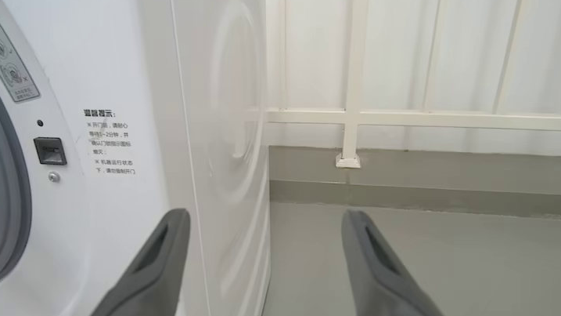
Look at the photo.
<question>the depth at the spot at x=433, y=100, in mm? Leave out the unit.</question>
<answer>1258</answer>
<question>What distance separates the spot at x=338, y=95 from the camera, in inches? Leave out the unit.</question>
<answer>50.1</answer>
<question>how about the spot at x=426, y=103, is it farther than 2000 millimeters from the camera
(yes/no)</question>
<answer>no</answer>
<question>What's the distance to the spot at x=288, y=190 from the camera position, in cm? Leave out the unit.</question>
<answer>116.5</answer>
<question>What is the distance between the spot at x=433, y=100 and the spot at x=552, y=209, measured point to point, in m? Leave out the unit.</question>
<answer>0.453</answer>
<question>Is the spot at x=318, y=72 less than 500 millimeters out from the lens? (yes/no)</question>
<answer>no</answer>
